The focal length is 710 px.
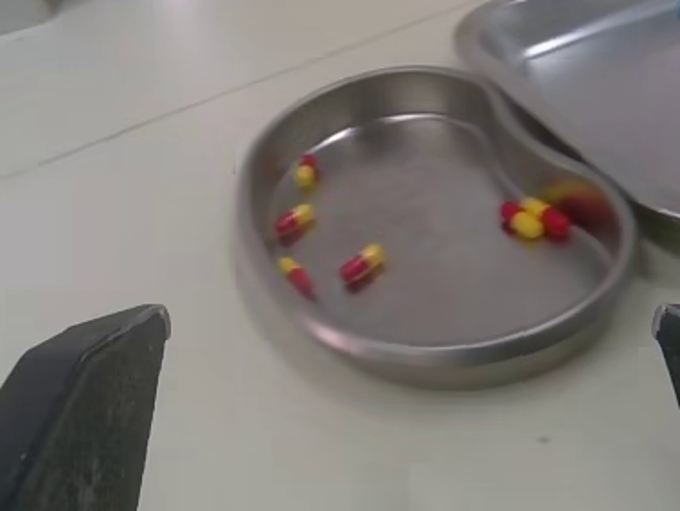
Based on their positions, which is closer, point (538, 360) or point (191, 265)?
point (538, 360)

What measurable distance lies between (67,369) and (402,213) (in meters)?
0.198

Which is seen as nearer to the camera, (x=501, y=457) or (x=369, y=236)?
(x=501, y=457)

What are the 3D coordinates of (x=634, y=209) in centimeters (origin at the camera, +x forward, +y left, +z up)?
(20.7, -8.7, 1.4)

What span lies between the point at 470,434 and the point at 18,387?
13.8cm

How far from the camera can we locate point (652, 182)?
0.681 feet

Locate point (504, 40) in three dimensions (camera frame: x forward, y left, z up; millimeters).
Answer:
(322, -76, 99)

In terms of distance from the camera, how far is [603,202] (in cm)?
21.2

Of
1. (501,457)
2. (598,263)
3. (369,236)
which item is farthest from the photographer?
(369,236)

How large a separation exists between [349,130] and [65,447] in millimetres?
250

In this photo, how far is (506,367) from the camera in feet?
0.591

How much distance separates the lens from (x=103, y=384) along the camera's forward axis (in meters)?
0.078

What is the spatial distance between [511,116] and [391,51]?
0.121m

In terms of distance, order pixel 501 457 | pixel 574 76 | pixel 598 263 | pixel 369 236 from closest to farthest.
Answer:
pixel 501 457 < pixel 598 263 < pixel 369 236 < pixel 574 76

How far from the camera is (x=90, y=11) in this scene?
526mm

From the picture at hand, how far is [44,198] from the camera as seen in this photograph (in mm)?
324

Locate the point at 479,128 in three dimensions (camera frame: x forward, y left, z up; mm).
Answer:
(282, -56, 51)

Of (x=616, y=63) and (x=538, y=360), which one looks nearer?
(x=538, y=360)

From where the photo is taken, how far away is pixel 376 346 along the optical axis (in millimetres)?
179

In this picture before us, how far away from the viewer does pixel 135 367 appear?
0.299 feet

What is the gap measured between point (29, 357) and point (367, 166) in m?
0.220

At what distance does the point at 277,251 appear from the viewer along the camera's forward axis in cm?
25.6

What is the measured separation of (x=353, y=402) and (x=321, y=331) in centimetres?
2.7
